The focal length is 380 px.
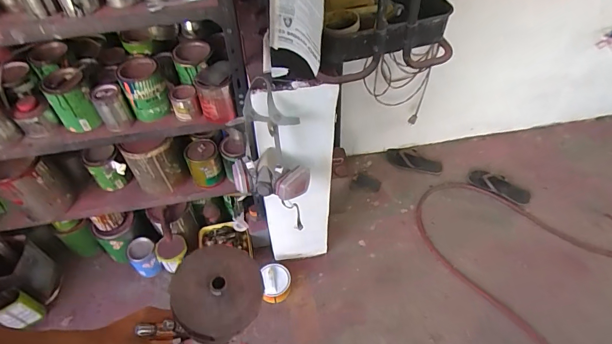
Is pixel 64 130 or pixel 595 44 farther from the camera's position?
pixel 595 44

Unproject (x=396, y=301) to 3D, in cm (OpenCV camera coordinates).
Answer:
(35.5, 50.6, 147.7)

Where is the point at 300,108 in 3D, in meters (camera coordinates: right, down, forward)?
(-0.013, -0.161, 0.954)

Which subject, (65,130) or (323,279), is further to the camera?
(323,279)

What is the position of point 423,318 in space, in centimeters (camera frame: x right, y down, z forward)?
(44.6, 55.4, 143.6)

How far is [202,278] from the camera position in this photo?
0.433m

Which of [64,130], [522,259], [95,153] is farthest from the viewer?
[522,259]

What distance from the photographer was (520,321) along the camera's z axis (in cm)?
146.0

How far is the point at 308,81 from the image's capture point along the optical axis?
0.882 m

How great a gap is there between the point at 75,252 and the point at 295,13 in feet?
4.800

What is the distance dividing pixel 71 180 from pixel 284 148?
0.804 m

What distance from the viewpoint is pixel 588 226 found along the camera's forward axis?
1.693 meters

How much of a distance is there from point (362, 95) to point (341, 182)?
0.372 m

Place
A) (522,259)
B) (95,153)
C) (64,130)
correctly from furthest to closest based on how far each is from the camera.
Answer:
(522,259), (95,153), (64,130)

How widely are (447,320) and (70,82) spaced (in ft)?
4.868

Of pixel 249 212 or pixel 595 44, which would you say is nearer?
pixel 249 212

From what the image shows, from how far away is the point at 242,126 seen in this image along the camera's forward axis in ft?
3.375

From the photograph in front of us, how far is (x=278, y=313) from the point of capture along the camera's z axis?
144.2 centimetres

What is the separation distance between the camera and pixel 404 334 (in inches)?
54.92

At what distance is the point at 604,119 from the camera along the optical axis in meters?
2.092

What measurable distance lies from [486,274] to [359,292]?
54.9cm

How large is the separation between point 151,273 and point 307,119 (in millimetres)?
1046

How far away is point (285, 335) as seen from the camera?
139.6cm
